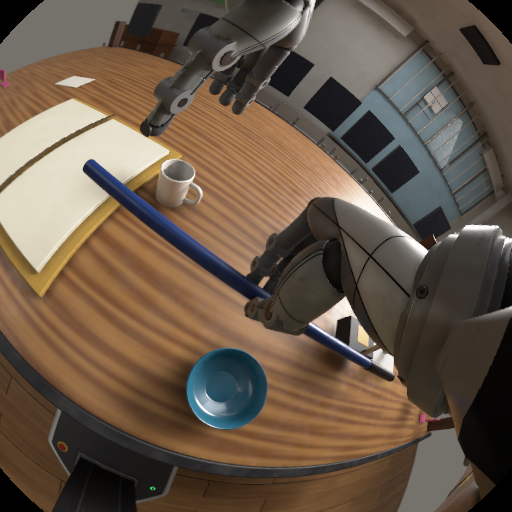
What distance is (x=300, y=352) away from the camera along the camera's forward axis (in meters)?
0.421

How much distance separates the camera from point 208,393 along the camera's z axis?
0.279 metres

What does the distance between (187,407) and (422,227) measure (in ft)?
10.949

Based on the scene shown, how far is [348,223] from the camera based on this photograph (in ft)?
0.269

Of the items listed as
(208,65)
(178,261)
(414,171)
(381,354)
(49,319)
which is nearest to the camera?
(208,65)

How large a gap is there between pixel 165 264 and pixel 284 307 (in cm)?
31.8

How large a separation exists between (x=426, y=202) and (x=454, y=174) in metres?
0.865

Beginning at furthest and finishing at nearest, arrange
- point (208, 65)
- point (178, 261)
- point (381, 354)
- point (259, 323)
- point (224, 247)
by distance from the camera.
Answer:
point (381, 354) > point (224, 247) > point (259, 323) > point (178, 261) > point (208, 65)

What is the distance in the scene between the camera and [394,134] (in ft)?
7.453

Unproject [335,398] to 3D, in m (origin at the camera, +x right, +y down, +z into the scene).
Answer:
(0.209, 0.374, 0.404)

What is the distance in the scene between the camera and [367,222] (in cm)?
7.4

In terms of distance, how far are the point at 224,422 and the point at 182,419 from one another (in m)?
0.071

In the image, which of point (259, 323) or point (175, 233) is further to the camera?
point (259, 323)

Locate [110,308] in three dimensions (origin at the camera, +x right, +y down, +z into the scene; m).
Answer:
(-0.244, 0.088, 0.266)

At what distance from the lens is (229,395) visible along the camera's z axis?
0.295m

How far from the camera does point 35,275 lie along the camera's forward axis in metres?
0.191

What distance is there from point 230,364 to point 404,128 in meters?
3.762

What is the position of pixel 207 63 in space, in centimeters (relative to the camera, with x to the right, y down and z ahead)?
(-2.5, -10.1, 6.8)

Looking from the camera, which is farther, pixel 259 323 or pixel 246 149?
pixel 246 149

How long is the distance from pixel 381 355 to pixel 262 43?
2.603ft

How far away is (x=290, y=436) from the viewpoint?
11.92 inches

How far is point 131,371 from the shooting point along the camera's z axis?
0.239 m

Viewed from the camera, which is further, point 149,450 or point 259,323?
point 259,323
